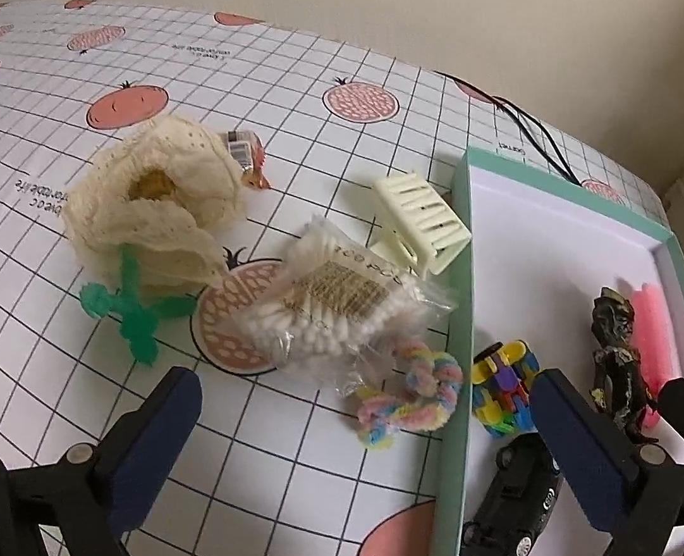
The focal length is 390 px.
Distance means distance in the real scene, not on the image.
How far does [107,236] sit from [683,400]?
25.4 cm

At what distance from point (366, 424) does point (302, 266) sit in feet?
0.244

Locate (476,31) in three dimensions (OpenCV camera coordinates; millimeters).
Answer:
(157, -292, 373)

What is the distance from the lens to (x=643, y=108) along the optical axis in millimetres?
356

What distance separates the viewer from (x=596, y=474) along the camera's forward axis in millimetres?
66

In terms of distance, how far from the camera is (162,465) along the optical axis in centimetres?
7.9

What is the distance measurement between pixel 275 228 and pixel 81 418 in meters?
0.148

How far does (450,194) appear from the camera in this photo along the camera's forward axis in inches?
10.51

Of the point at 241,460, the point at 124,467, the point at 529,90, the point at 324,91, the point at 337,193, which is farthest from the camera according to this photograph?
the point at 529,90

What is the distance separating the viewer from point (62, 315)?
0.165 metres

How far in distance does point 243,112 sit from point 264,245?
0.420ft

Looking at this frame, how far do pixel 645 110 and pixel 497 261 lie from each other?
0.381 m

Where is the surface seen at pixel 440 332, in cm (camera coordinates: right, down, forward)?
(5.3, 3.0, 20.5)

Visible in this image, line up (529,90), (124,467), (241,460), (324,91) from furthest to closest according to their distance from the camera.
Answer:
(529,90), (324,91), (241,460), (124,467)

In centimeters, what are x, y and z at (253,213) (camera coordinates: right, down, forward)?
(-5.3, -3.8, 22.4)

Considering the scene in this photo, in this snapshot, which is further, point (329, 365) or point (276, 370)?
point (276, 370)

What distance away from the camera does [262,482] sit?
0.149 metres

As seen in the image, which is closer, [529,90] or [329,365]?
[329,365]

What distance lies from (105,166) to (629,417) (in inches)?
12.74

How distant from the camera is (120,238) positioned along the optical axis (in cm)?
14.5

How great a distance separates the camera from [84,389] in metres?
0.151

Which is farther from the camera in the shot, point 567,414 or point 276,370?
point 276,370

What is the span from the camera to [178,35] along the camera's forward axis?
0.329 metres
